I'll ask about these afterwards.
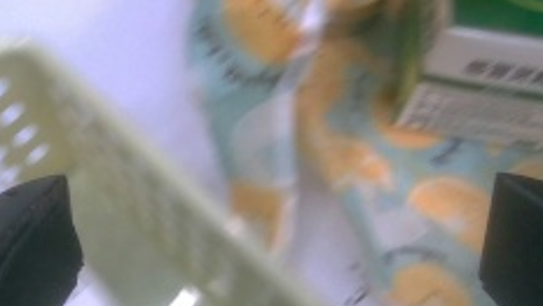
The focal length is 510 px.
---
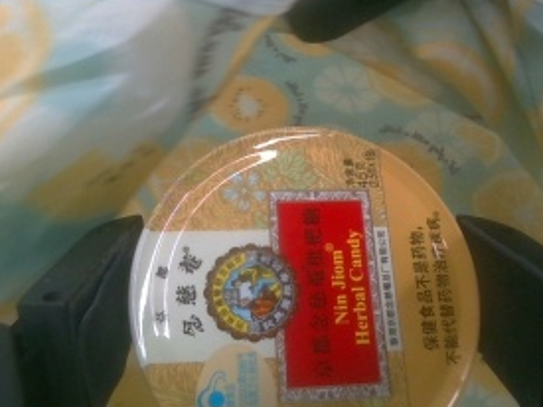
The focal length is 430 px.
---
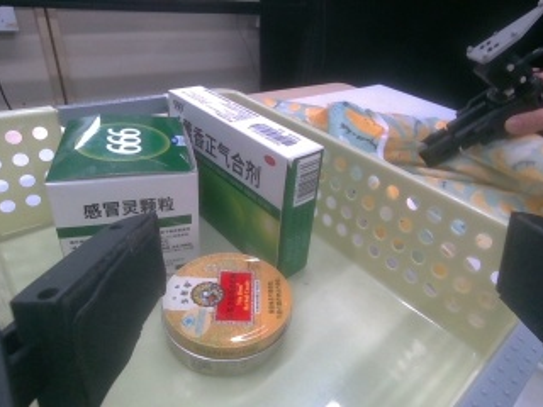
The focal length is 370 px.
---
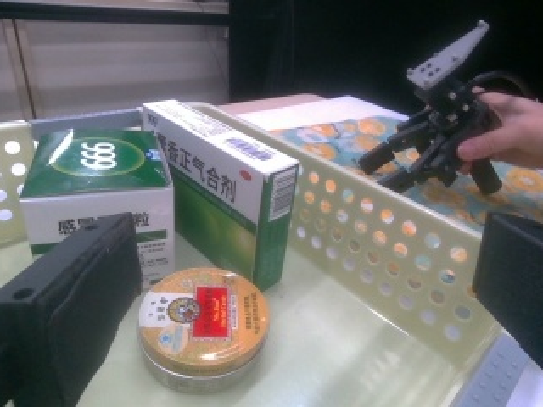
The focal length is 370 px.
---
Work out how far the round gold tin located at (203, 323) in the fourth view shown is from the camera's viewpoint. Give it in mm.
Looks like 195 millimeters.

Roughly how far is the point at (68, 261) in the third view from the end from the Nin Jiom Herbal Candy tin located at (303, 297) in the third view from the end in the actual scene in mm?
Around 42 millimeters.

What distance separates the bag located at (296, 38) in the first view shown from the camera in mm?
Around 174 millimeters.

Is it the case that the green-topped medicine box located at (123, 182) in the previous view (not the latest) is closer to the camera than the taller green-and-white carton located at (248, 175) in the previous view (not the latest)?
yes

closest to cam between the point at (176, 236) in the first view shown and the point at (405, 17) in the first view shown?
Closer: the point at (176, 236) in the first view shown

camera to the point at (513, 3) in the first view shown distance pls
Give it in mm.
About 217 millimeters from the camera.

